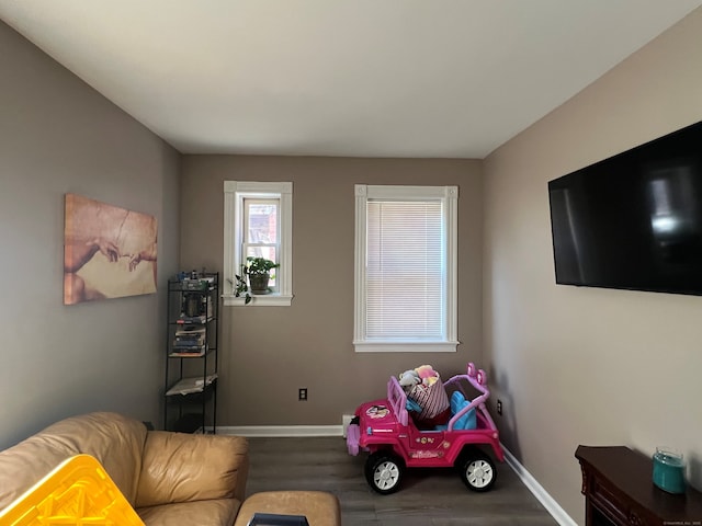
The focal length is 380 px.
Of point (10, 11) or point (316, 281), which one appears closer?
point (10, 11)

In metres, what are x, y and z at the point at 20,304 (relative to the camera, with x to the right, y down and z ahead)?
(-1.49, 0.18, 1.71)

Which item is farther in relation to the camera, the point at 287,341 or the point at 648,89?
the point at 287,341

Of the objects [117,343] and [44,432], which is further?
[117,343]

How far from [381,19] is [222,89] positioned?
3.56 feet

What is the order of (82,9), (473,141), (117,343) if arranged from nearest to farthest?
(82,9) → (117,343) → (473,141)

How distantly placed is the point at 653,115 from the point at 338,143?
2.09 meters

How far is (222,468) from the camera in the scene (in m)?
1.92

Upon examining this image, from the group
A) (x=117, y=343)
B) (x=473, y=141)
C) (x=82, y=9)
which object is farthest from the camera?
(x=473, y=141)

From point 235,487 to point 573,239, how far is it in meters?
2.21

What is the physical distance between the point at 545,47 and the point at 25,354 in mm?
2790

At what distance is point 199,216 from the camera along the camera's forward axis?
349 centimetres

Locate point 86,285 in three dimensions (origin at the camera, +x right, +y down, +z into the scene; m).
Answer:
(-1.47, 0.12, 2.11)

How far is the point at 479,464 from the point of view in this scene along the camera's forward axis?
271cm

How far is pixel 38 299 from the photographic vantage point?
1816mm

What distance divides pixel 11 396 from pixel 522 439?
3.11 metres

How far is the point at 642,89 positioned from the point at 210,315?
323cm

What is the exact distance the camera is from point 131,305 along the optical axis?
2.65 m

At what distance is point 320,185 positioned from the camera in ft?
11.6

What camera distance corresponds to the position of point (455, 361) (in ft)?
11.8

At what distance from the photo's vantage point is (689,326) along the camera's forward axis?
154cm

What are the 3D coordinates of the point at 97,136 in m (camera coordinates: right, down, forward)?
(-1.50, -0.75, 2.24)

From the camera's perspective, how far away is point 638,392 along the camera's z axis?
1792 millimetres
